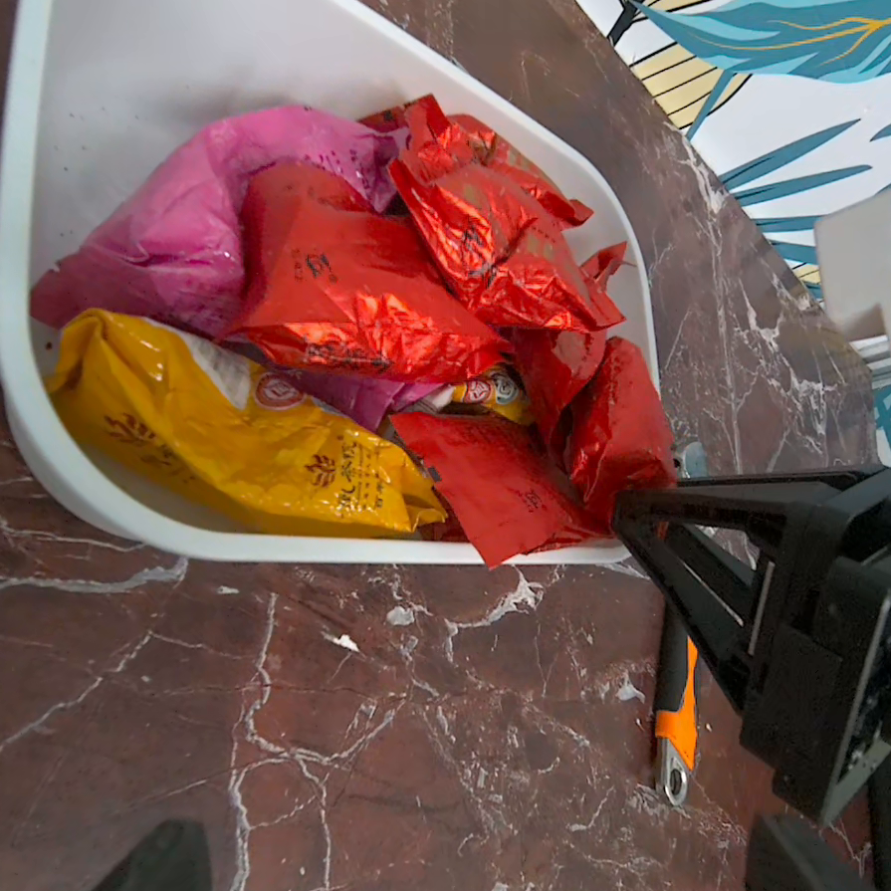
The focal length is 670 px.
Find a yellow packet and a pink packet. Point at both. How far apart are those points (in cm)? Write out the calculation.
Yellow packet: pixel (195, 415), depth ≈ 16.6 cm
Pink packet: pixel (162, 262), depth ≈ 16.6 cm
Offset across the image ≈ 3.7 cm
Depth offset = 16.6 - 16.6 = 0.0 cm
Straight-line distance = √(offset across the image² + depth offset²) = √(3.7² + 0.0²) = 3.7 cm
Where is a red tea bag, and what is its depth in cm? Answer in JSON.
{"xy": [348, 304], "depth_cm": 17.7}
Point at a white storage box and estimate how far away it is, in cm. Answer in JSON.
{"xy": [175, 26], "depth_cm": 19.6}
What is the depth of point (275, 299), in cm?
16.8
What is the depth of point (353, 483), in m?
0.182
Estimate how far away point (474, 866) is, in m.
0.269
